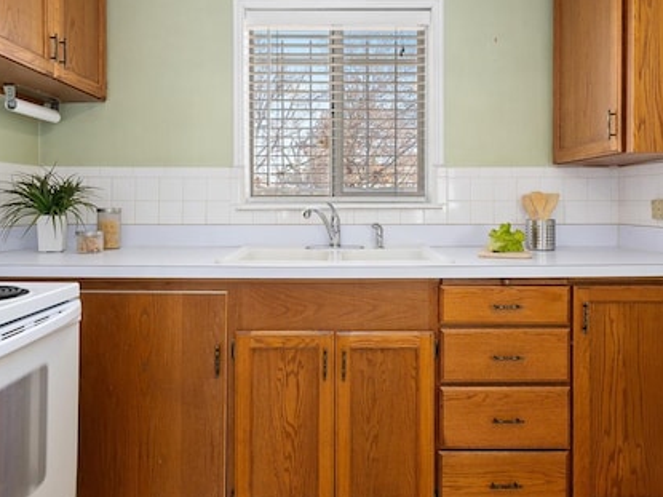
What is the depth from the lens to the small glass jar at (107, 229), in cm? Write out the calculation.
Edge pixels: (108, 207), (108, 250)
Real span parallel to the image plane ≈ 18.0 cm
Span in pixels = 250 − 207 = 43 px
Focal length ≈ 550 px
Distance from the camera = focal length × real span / span in pixels = 550 × 18.0 / 43 = 230.2 cm
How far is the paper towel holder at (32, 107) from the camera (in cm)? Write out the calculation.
Edge pixels: (2, 88), (61, 120)
Real span parallel to the image plane ≈ 25.3 cm
Span in pixels = √((61 − 2)² + (120 − 88)²) = 67 px
Distance from the camera = focal length × real span / span in pixels = 550 × 25.3 / 67 = 207.7 cm
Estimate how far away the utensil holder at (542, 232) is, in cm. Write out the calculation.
Edge pixels: (540, 219), (540, 251)
Real span parallel to the image plane ≈ 13.6 cm
Span in pixels = 251 − 219 = 32 px
Distance from the camera = focal length × real span / span in pixels = 550 × 13.6 / 32 = 233.8 cm
